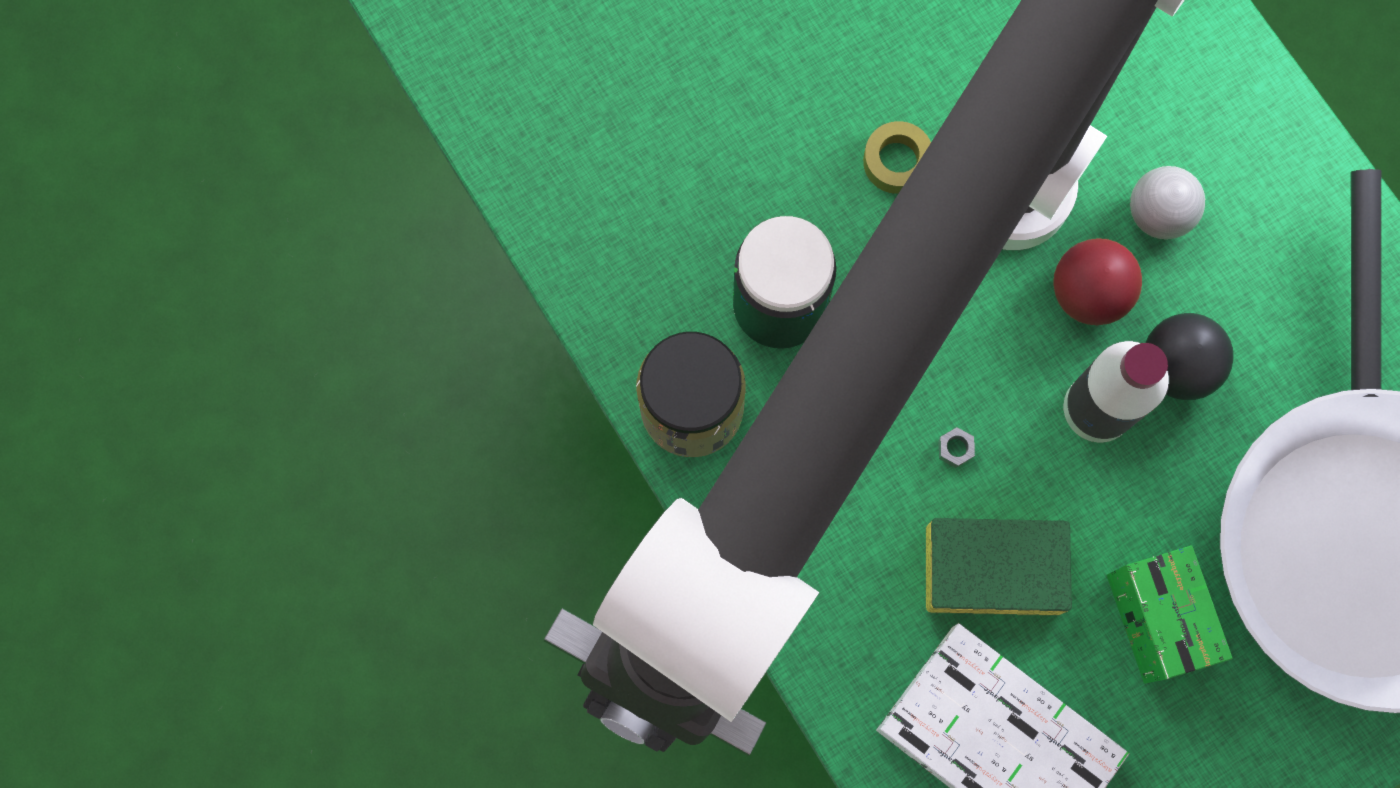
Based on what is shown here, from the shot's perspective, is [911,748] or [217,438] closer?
[911,748]

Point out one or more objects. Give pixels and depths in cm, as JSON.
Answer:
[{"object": "box", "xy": [1169, 615], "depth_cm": 126.4}, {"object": "cap", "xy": [626, 724], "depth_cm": 105.7}]

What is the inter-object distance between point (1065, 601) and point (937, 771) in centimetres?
15.6

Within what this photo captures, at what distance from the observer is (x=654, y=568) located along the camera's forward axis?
0.79 meters

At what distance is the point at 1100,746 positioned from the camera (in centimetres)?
127.5

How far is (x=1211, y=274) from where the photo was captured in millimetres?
1386

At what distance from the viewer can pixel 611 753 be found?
2159 mm

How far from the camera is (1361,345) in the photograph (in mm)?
1323

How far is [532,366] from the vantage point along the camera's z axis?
2.26 m

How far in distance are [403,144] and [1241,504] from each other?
4.412ft

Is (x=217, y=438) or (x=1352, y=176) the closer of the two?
(x=1352, y=176)

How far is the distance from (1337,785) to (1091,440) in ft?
1.02

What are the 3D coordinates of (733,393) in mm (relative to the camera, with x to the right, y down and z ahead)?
(24, 0, 1267)

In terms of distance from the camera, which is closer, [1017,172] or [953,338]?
[1017,172]

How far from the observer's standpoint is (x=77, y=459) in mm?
2239

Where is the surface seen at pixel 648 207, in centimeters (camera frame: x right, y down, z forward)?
(-4.1, -14.9, 140.1)

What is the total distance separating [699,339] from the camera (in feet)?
4.18

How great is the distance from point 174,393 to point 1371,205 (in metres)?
1.51
